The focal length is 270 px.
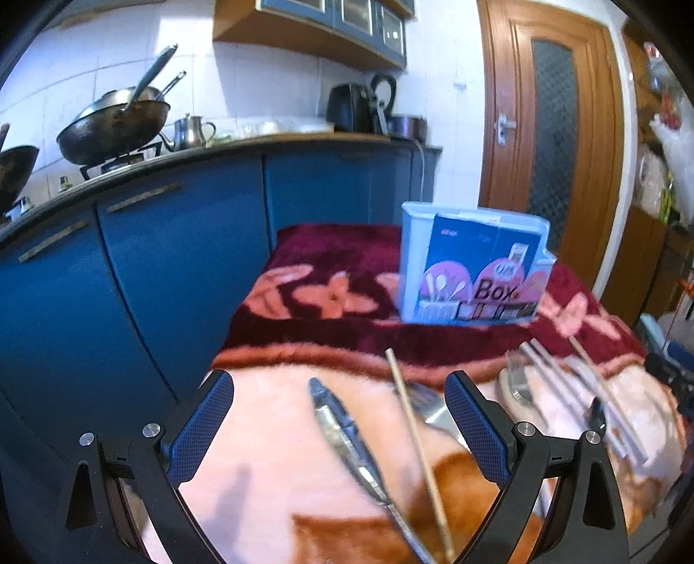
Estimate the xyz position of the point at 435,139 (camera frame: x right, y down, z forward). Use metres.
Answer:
(0.569, -0.948, 1.339)

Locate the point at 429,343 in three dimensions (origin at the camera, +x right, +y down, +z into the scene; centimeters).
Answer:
(8.6, 4.6, 24.9)

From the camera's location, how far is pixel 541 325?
0.264m

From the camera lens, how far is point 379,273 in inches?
14.66

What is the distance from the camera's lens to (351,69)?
1.207 meters

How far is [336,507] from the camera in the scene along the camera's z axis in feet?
0.417

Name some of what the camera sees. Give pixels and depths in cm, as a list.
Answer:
- utensil box (471, 271): 24.1 cm
- steel fork (427, 406): 18.7 cm
- blanket (278, 438): 17.0 cm
- metal knife (347, 438): 16.8 cm
- wooden chopstick (417, 439): 16.5 cm

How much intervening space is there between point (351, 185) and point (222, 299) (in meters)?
0.555

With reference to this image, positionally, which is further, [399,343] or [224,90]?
[224,90]

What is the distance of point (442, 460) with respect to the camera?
15.0 centimetres

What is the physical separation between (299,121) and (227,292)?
1.025 m

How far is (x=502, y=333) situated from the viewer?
0.848 ft

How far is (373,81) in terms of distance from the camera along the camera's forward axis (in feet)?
3.691

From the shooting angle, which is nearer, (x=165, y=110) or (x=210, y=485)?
(x=210, y=485)

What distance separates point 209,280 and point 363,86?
3.587 feet

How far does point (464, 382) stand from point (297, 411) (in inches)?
5.36

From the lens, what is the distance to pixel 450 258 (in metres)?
0.238
